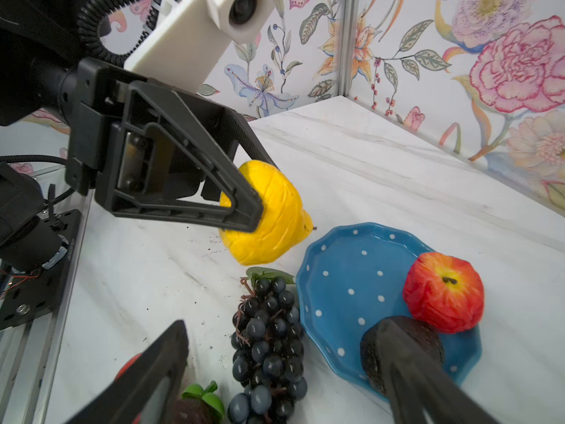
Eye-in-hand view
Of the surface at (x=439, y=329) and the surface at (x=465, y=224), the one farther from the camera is the surface at (x=465, y=224).
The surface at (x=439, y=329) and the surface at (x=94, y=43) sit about 0.350 m from each other.
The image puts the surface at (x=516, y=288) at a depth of 0.296 m.
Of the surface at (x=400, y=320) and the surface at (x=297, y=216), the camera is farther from the surface at (x=400, y=320).
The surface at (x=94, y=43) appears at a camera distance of 0.141 m.
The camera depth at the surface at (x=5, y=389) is 0.266 m.
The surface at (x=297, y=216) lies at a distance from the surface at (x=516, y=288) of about 0.341 m.
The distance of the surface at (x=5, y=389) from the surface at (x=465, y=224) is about 0.620 m.
